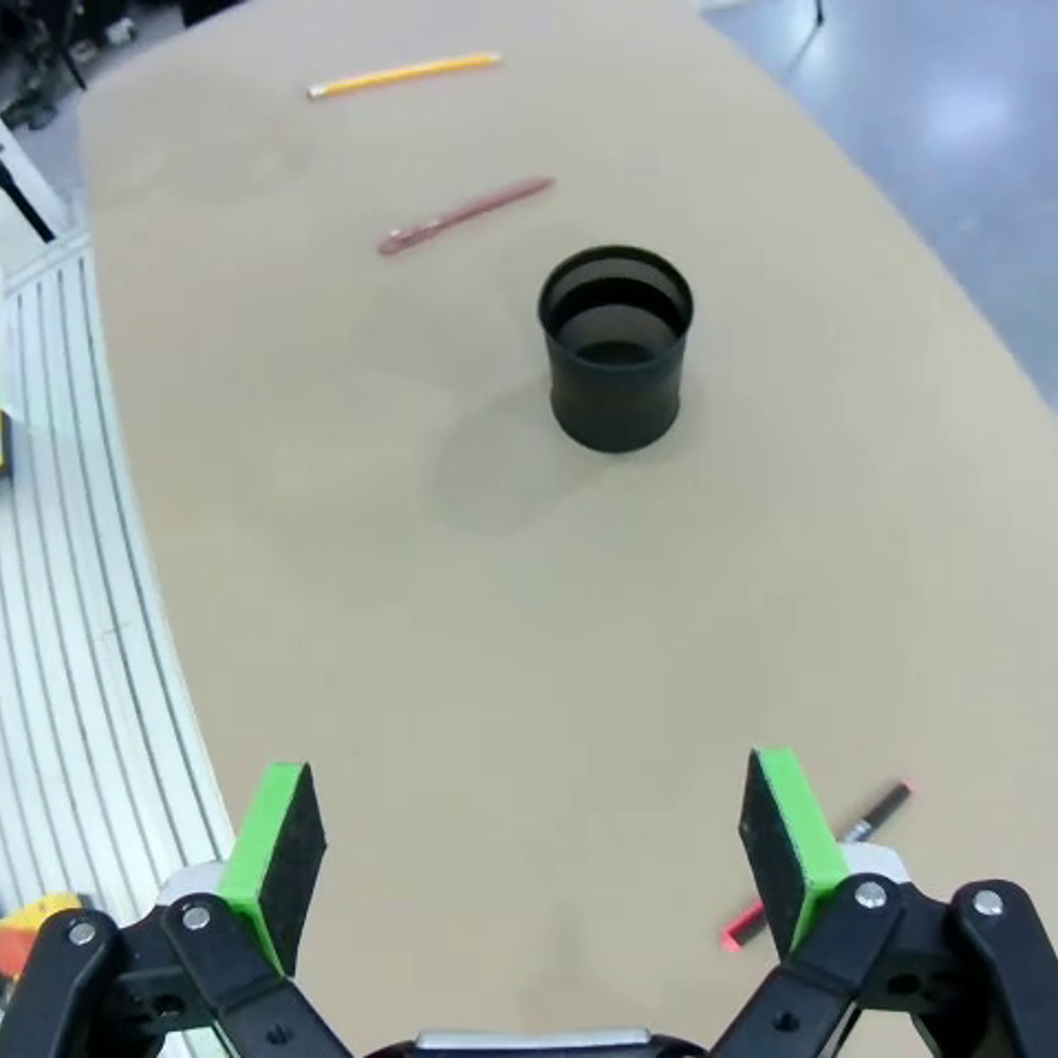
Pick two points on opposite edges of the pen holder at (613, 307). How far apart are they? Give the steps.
Physical size ≈ 12.1 cm
Edges: (614, 247), (614, 450)
Size in pixels = 450 - 247 = 203 px
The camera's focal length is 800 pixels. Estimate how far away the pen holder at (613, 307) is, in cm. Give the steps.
Depth = focal length * physical size / size in pixels = 800 * 12.1 / 203 = 47.7 cm
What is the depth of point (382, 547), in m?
0.485
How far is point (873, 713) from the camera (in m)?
0.420
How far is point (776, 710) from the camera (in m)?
0.428
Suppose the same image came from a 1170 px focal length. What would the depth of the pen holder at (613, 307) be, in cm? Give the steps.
Depth = focal length * physical size / size in pixels = 1170 * 12.1 / 203 = 69.7 cm
